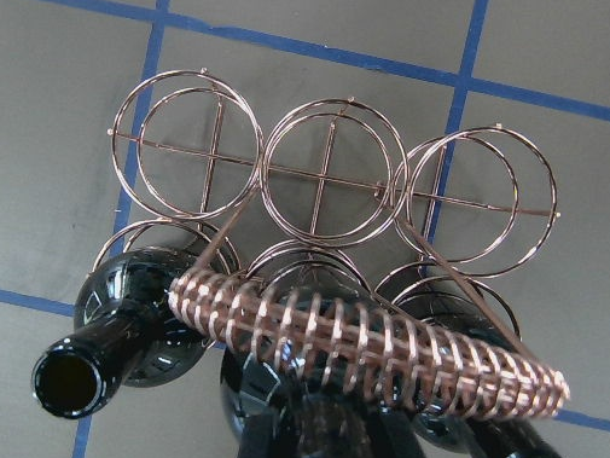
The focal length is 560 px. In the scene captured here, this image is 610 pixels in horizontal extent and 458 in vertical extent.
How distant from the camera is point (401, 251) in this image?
0.441 m

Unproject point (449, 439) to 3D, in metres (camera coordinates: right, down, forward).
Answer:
(0.073, 0.106, 0.282)

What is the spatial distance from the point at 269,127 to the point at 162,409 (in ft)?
0.802

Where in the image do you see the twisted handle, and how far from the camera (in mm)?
[377,338], 123 mm

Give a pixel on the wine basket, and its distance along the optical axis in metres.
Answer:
(331, 179), 0.434 metres

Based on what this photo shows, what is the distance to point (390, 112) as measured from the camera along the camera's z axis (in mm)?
434

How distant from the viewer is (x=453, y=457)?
1.488 ft

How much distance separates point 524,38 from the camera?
430 mm

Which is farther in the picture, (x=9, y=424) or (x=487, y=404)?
(x=9, y=424)

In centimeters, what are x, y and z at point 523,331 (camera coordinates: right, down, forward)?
(17.4, 8.2, 44.9)

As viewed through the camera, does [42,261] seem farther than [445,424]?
Yes

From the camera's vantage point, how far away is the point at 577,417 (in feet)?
1.495

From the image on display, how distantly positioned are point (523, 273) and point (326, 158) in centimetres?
18.0

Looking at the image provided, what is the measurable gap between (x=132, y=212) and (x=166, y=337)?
201mm

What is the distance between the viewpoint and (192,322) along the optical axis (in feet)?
0.411

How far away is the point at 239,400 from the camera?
0.204 m

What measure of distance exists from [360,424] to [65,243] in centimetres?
36.6

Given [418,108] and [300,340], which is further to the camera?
[418,108]

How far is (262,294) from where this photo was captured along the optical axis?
0.128 m
